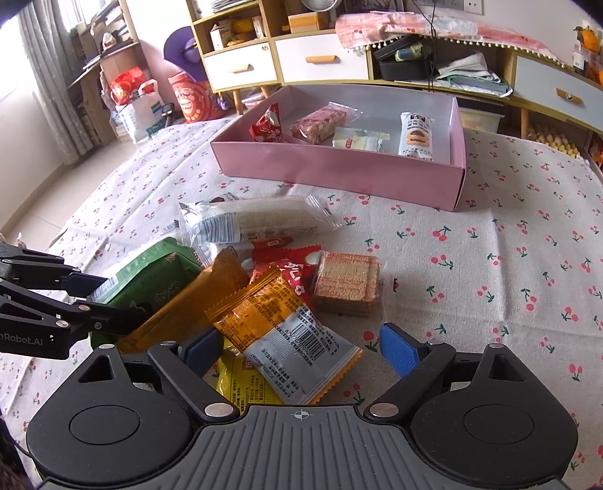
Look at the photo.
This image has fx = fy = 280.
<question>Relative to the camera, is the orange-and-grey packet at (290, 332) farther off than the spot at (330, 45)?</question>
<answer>Nope.</answer>
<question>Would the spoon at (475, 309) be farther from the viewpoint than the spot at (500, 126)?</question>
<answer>I can't find the spoon in this picture.</answer>
